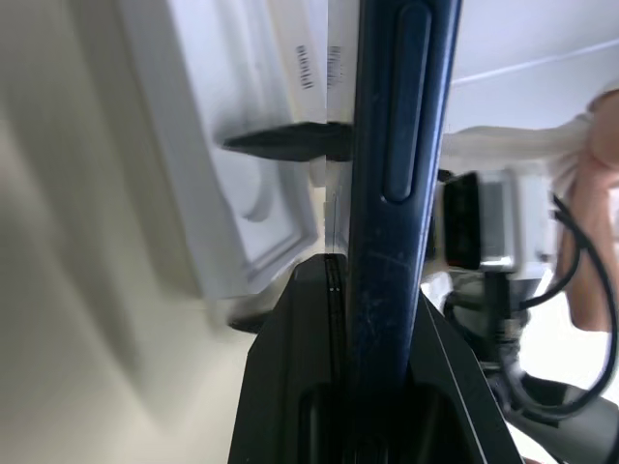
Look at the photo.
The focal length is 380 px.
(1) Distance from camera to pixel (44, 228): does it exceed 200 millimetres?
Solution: no
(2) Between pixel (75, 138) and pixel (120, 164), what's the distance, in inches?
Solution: The distance separating pixel (75, 138) and pixel (120, 164) is roughly 0.6 inches.
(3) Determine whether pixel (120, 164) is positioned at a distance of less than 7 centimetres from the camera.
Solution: no
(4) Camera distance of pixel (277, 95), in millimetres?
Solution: Pixel (277, 95) is at a depth of 231 millimetres.
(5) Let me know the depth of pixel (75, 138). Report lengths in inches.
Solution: The distance between the lens and pixel (75, 138) is 4.1 inches.
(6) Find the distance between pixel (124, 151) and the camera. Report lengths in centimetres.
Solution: Looking through the camera, pixel (124, 151) is about 12.1 centimetres away.
